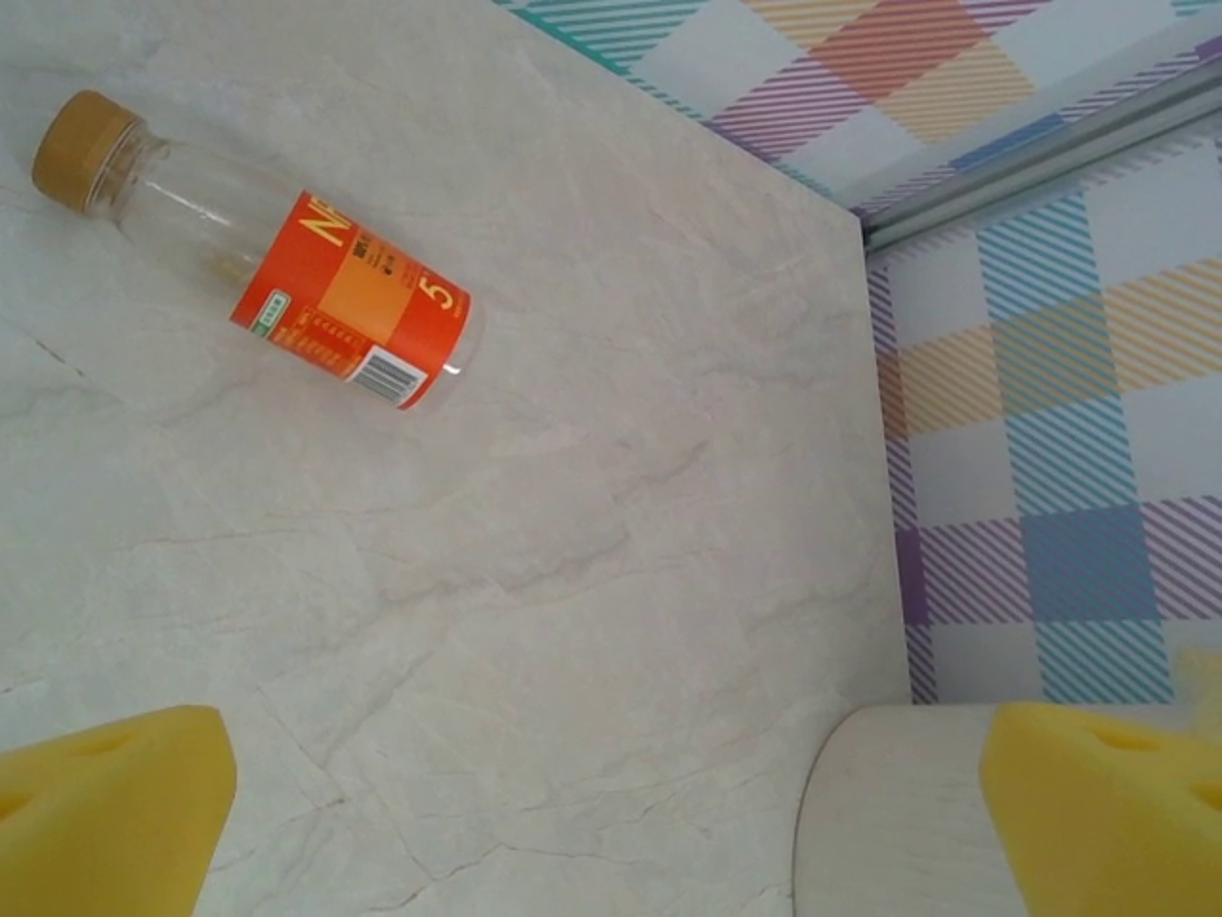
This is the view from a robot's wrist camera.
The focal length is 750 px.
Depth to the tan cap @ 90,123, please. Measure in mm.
246mm.
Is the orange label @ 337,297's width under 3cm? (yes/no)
No.
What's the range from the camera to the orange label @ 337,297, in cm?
27.6cm.
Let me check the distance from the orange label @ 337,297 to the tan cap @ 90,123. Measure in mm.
93mm.
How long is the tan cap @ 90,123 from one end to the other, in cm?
3.9cm.
